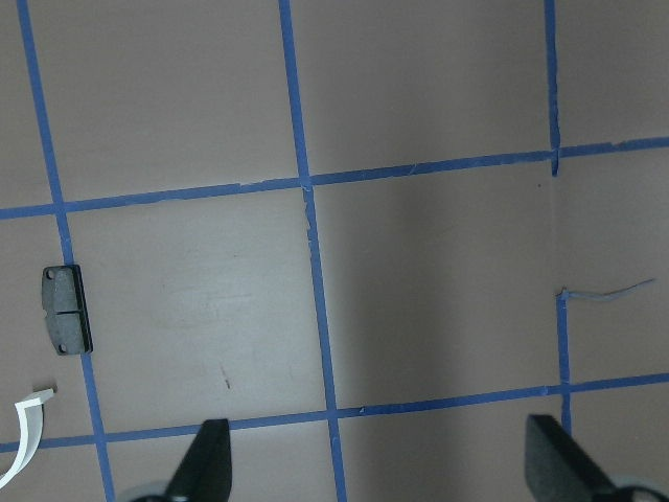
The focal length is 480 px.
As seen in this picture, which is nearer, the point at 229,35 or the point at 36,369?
the point at 229,35

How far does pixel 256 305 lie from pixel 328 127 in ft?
0.62

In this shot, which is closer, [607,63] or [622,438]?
[607,63]

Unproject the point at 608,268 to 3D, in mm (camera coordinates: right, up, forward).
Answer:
(270, -15, 481)

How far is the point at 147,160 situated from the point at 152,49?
10.1cm

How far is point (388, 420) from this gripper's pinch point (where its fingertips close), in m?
0.36

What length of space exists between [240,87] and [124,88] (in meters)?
0.11

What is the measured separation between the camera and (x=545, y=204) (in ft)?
1.55

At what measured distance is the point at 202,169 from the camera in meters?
0.46

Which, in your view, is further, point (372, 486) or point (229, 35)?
point (372, 486)

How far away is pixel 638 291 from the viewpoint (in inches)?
19.07

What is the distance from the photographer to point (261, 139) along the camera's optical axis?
0.46 meters

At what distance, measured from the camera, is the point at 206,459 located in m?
0.12

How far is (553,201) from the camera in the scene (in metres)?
0.47

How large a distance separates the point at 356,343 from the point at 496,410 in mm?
161

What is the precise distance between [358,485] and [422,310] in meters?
0.20

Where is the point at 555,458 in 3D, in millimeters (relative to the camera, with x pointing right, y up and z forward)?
(56, -53, 124)

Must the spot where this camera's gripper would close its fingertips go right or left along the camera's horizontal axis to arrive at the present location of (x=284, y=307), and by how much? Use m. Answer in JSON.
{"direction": "left", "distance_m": 0.065}

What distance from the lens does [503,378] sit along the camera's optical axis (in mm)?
495

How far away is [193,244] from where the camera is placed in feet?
1.55

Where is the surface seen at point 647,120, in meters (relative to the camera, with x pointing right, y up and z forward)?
(0.297, 0.126, 0.462)

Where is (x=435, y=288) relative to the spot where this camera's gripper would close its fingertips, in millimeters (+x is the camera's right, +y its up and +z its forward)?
(85, 23, 321)

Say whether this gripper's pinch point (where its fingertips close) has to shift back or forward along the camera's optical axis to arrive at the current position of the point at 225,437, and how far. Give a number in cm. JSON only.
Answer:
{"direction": "back", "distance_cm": 2.1}

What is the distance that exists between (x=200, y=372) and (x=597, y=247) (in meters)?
0.41

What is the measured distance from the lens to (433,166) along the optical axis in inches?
18.30
